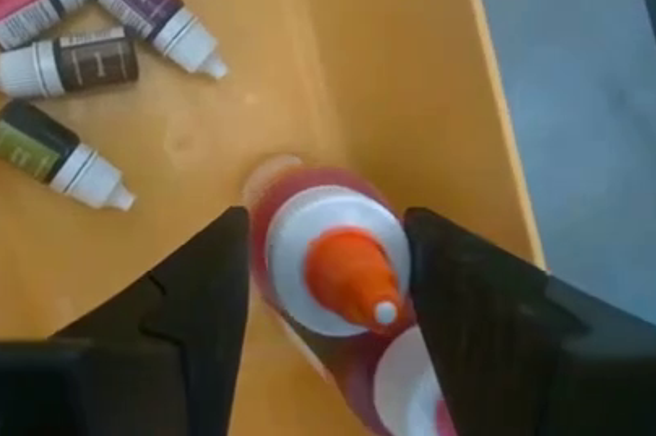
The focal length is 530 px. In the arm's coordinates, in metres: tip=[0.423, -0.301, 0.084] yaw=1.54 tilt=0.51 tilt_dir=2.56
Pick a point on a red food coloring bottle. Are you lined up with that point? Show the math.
Red food coloring bottle: at (333, 253)
Where the gripper would land: (319, 236)
Error right in the image: about -0.004 m
Error up in the image: about -0.001 m
Image right, in the arm's axes = (cos(yaw), sin(yaw)) = (cos(1.54), sin(1.54)) = (0.031, 1.000)
Image up, in the arm's axes = (-sin(yaw), cos(yaw)) = (-1.000, 0.031)
Move = error right * image right + error up * image up = -0.004 * (0.031, 1.000) + (-0.001) * (-1.000, 0.031) = (0.001, -0.004) m
New position = tip + move = (0.423, -0.301) + (0.001, -0.004) = (0.424, -0.305) m
Distance to move = sqrt(0.001^2 + (-0.004)^2) = 0.004 m
Lined up (within 0.02 m)? 0.004 < 0.02, so yes
